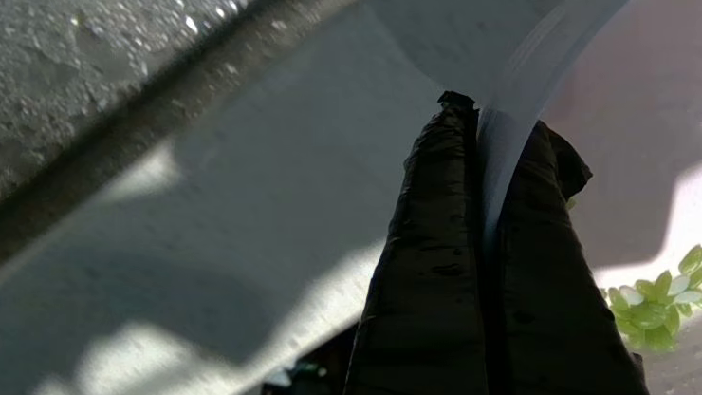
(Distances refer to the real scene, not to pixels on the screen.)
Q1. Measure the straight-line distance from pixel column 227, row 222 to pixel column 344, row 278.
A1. About 4.9 centimeters

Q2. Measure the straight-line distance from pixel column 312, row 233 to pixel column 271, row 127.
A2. About 4.3 centimeters

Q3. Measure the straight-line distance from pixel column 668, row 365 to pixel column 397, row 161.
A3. About 10.9 centimeters

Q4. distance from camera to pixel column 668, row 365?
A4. About 16.6 centimeters

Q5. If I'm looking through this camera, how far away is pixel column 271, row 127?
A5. About 21.7 centimeters

